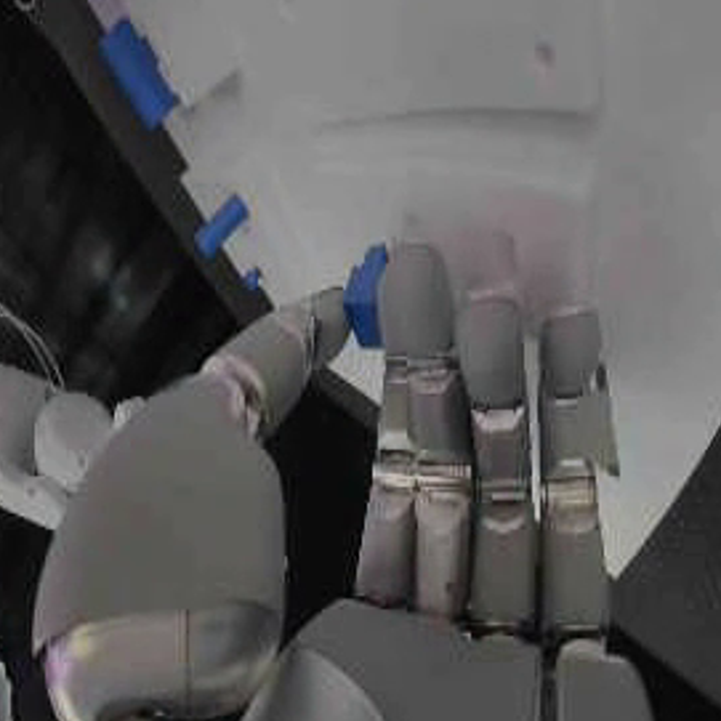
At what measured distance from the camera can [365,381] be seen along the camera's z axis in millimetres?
329

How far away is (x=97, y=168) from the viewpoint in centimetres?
48.4

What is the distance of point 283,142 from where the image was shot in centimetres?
16.9

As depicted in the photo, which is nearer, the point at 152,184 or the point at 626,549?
the point at 626,549

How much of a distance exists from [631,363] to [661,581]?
5.98 inches

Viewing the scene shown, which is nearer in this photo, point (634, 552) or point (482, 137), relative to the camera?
point (482, 137)

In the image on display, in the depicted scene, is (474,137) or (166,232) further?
(166,232)

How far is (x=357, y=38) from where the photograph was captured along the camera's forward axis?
0.309 ft

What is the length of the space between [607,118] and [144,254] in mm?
691

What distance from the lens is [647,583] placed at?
0.174 m

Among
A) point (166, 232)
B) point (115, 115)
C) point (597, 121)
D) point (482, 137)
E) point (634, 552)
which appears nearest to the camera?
point (597, 121)

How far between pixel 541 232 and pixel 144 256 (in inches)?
26.46

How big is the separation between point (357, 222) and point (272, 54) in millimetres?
69

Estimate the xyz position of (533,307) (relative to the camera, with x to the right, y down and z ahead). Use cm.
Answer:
(5.7, -1.5, 11.4)

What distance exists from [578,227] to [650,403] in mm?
62

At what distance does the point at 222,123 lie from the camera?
0.653ft

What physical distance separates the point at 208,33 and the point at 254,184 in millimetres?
82

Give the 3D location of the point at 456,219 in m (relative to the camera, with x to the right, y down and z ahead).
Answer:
(0.032, -0.038, 0.116)

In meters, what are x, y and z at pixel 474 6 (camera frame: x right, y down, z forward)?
(0.026, -0.064, 0.066)

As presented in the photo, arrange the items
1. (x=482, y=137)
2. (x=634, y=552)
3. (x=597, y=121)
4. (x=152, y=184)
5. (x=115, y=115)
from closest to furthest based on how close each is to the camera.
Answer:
(x=597, y=121), (x=482, y=137), (x=634, y=552), (x=115, y=115), (x=152, y=184)

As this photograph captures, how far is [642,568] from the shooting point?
0.171 meters

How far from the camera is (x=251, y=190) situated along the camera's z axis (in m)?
0.214

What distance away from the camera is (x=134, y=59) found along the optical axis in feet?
0.553
